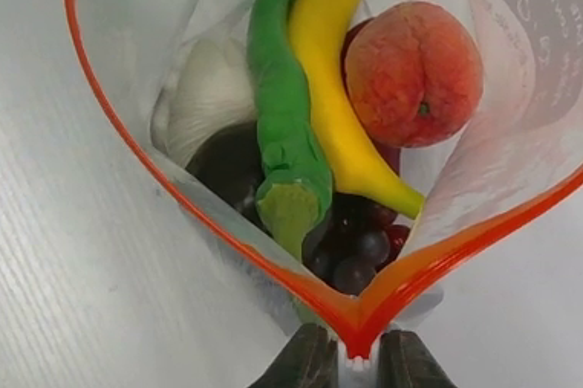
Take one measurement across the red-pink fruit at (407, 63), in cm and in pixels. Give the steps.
Real size ≈ 6.1 cm
Endpoints: (383, 14), (445, 138)
Apparent size = √((445 - 383)² + (138 - 14)²) = 139 px
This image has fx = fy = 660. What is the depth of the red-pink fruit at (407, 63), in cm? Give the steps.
Depth = focal length × real size / apparent size = 660 × 6.1 / 139 = 29.0 cm
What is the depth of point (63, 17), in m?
0.35
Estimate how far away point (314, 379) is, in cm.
10.8
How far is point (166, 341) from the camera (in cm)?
35.6
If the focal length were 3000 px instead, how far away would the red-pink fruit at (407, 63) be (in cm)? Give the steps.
Depth = focal length × real size / apparent size = 3000 × 6.1 / 139 = 131.7 cm
